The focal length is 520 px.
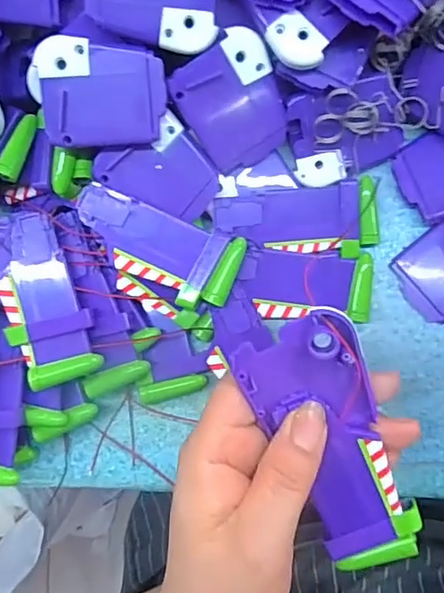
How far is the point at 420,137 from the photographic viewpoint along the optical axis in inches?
11.23

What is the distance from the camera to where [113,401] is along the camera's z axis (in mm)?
311

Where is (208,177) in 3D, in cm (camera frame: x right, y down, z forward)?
(-0.7, -6.4, 27.8)

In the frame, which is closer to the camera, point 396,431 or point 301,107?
point 396,431

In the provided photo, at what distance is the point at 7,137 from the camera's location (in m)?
0.275

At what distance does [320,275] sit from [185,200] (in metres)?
0.085

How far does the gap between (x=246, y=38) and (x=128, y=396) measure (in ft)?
0.680

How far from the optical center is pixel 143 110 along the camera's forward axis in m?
0.257

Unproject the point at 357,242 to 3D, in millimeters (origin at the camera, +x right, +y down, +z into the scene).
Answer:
(75, -30, 284)

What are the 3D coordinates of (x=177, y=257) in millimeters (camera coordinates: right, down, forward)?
(-23, -21, 274)

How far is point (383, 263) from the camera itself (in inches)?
11.58

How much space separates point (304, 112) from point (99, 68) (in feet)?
0.355

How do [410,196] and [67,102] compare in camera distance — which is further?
[410,196]

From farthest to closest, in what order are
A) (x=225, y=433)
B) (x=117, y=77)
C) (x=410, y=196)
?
(x=410, y=196), (x=117, y=77), (x=225, y=433)

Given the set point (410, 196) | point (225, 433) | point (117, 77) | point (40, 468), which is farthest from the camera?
point (40, 468)

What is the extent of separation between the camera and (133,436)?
30.9 cm

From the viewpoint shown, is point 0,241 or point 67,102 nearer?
point 67,102

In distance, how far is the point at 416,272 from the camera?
0.286 meters

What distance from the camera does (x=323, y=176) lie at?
11.35 inches

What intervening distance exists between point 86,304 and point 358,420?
0.155m

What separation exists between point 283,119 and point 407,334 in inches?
5.42

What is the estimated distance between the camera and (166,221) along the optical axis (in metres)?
0.273

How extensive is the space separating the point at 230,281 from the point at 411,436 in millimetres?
114
